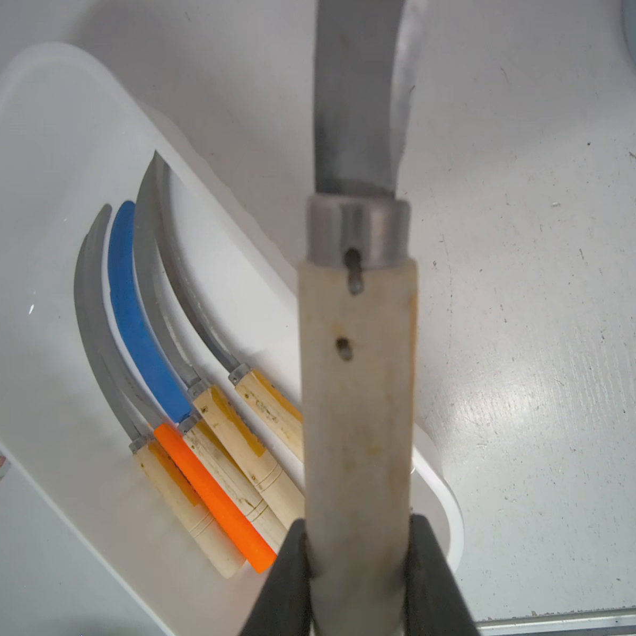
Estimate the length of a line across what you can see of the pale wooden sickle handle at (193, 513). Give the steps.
True size ≈ 12.4 cm
Opposite edges: (143, 446), (236, 571)
Apparent size = sqrt((236 - 143)^2 + (571 - 446)^2) = 156 px
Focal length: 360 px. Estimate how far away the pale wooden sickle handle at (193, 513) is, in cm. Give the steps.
Depth = focal length * true size / apparent size = 360 * 12.4 / 156 = 28.6 cm
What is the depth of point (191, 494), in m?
0.298
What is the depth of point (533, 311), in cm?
21.5
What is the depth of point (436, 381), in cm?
24.0
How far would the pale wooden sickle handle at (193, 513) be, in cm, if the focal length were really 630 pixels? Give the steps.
Depth = focal length * true size / apparent size = 630 * 12.4 / 156 = 50.1 cm
